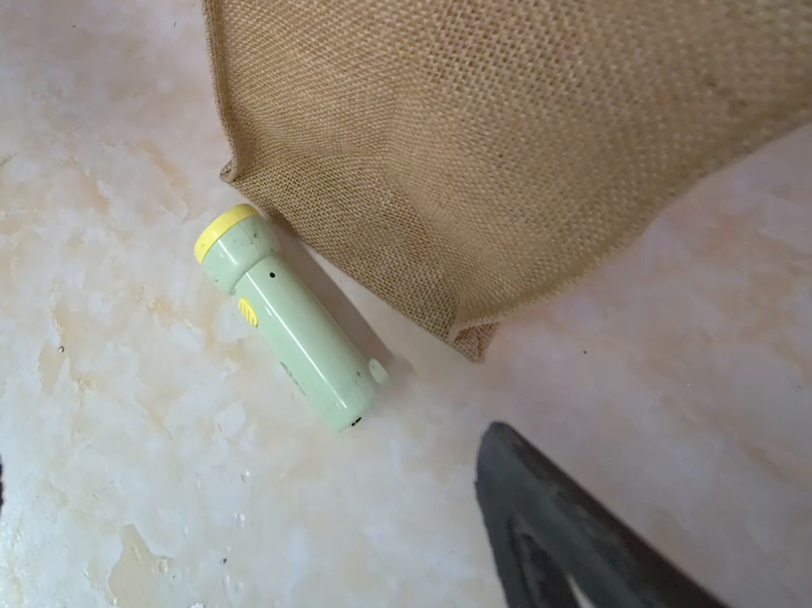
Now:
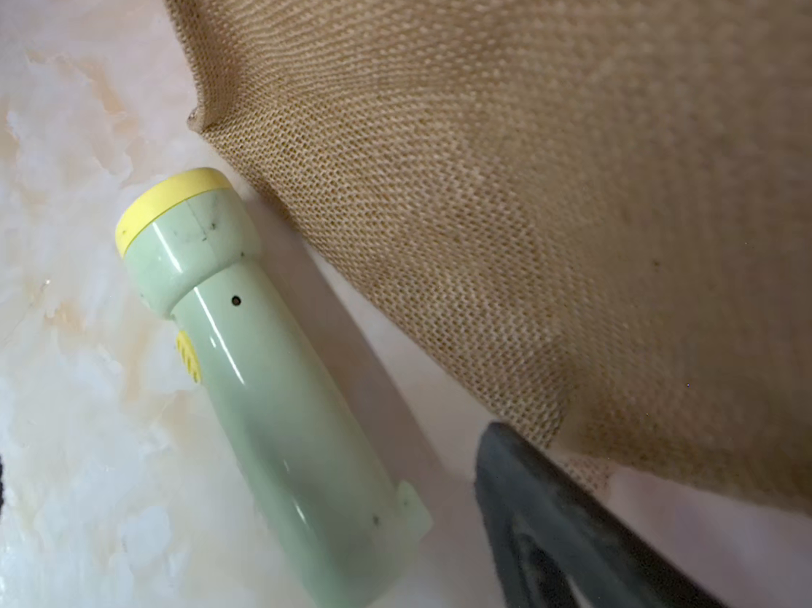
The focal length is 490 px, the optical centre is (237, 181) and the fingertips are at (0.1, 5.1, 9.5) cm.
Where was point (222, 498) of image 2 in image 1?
[273, 392]
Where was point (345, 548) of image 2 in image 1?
[343, 389]
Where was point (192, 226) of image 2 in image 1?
[243, 237]
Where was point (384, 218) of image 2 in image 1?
[347, 221]
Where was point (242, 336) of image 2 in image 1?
[278, 296]
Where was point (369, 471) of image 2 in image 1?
[354, 356]
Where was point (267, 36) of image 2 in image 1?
[271, 124]
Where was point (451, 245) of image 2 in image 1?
[384, 231]
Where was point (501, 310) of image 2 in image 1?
[414, 264]
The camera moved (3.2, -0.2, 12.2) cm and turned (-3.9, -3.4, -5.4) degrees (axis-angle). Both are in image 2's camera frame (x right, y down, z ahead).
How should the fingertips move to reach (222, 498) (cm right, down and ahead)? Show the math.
Same point in image 1: (273, 392)
Lens distortion: small
Without the rotation = (273, 392) rotated by (3.9, 3.4, 5.4) degrees = (283, 358)
Disparity in y = 358 - 498 = -140 px
Pixels from centre = 358 - 181 = 177 px
Depth = (focal length * move down - pixels from centre * move ahead) / disparity = (490 * (-0.2) - 177 * 12.2) / (-140) = (-98 - 2159.4) / (-140) = -2257.4 / (-140) = 16.1 cm
Right of the camera ~ -0.5 cm
Down from the camera ~ 9.8 cm
From the fingertips = (right, down, depth) - fingertips = (-0.5, 9.8, 16.1) - (0.1, 5.1, 9.5) = (-0.6, 4.7, 6.6) cm
Would the fingertips close on that exact spot? no
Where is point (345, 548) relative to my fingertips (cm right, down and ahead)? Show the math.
Same point in image 1: (343, 389)
Lens distortion: small
Without the rotation = (343, 389) rotated by (3.9, 3.4, 5.4) degrees = (352, 363)
Disparity in y = 363 - 548 = -185 px
Pixels from centre = 363 - 181 = 182 px
Depth = (focal length * move down - pixels from centre * move ahead) / disparity = (490 * (-0.2) - 182 * 12.2) / (-185) = (-98 - 2220.4) / (-185) = -2318.4 / (-185) = 12.5 cm
Right of the camera ~ 2.8 cm
Down from the camera ~ 8.8 cm
From the fingertips = (right, down, depth) - fingertips = (2.8, 8.8, 12.5) - (0.1, 5.1, 9.5) = (2.7, 3.7, 3.0) cm
Would the fingertips close on that exact spot? no
